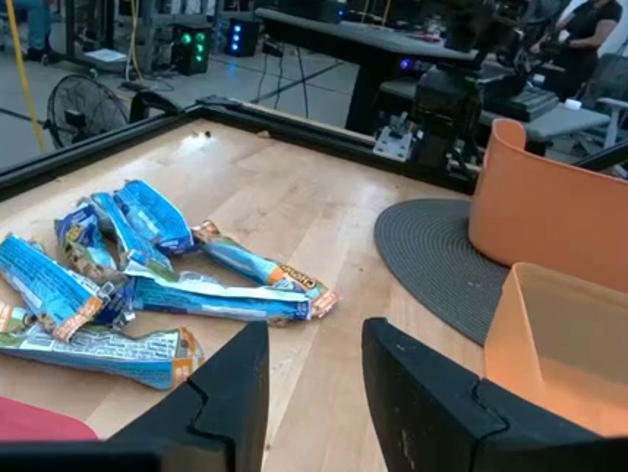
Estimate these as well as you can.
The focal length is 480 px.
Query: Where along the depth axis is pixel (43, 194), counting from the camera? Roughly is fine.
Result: Roughly 17 inches.
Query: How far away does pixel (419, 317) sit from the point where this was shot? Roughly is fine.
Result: It's about 15 inches away.
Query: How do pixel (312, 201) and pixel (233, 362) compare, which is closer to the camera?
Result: Pixel (233, 362) is closer.
